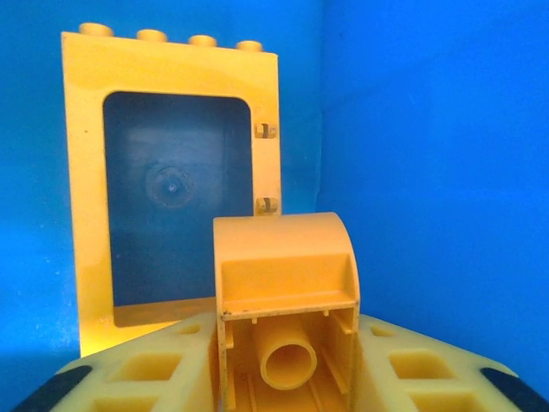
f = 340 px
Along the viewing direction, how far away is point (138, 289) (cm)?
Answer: 12.9 centimeters.
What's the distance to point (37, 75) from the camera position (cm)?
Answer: 12.0 centimeters.
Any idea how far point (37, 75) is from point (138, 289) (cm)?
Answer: 8.5 centimeters.
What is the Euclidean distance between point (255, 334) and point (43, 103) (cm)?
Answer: 10.9 centimeters.
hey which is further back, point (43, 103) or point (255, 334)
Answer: Point (43, 103).
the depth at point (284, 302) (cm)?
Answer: 7.5 centimeters.
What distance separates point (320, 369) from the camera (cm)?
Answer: 8.9 centimeters.
